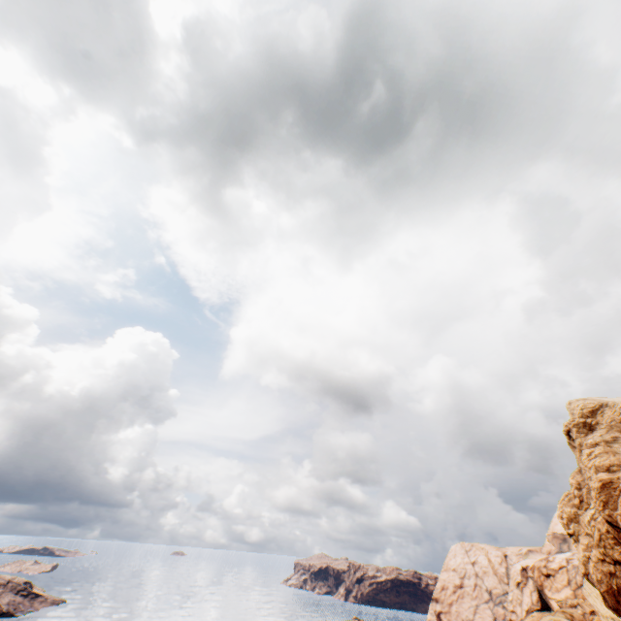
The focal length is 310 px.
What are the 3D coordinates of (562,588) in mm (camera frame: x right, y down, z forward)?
(63709, 70338, 78562)

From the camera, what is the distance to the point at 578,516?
3053 cm

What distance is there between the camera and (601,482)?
2667 cm

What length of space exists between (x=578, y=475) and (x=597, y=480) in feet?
24.7

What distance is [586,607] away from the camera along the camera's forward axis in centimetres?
6862

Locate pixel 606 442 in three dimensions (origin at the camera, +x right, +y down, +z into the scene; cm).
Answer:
(3279, 1465, 3434)

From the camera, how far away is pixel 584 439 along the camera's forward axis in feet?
121

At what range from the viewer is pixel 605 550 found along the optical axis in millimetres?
25938

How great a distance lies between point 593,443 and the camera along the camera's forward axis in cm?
3534

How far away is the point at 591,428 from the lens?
1459 inches

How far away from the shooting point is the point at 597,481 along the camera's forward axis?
2691 cm

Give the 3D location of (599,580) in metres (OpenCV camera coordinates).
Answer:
(24.36, 22.80, 26.20)

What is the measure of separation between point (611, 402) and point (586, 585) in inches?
2377

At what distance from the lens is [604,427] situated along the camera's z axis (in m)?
35.8
